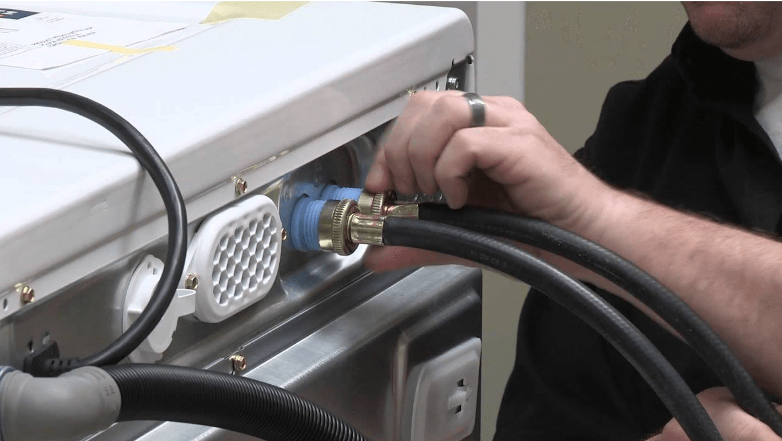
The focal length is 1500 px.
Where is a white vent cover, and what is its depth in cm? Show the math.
Position in the image: (235, 258)
Edges: (203, 320), (267, 197)
Size in the image = sqrt((267 - 203)**2 + (320 - 197)**2) = 139 px
Real size ~ 6.9 cm
Depth = focal length * real size / size in the image = 1500 * 6.9 / 139 = 74.5 cm
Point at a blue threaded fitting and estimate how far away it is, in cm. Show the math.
Position in the image: (306, 224)
Edges: (303, 250), (309, 197)
Size in the image = sqrt((309 - 303)**2 + (250 - 197)**2) = 53 px
Real size ~ 2.8 cm
Depth = focal length * real size / size in the image = 1500 * 2.8 / 53 = 79.2 cm
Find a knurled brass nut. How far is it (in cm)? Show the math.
Position in the image: (343, 227)
Edges: (341, 254), (345, 199)
Size in the image = sqrt((345 - 341)**2 + (254 - 199)**2) = 55 px
Real size ~ 2.9 cm
Depth = focal length * real size / size in the image = 1500 * 2.9 / 55 = 79.1 cm
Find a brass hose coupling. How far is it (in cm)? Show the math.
Position in the image: (347, 227)
Edges: (318, 224), (382, 230)
Size in the image = sqrt((382 - 318)**2 + (230 - 224)**2) = 64 px
Real size ~ 3.4 cm
Depth = focal length * real size / size in the image = 1500 * 3.4 / 64 = 79.7 cm
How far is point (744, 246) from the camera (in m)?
0.861
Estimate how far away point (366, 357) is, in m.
0.808
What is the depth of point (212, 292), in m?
0.720
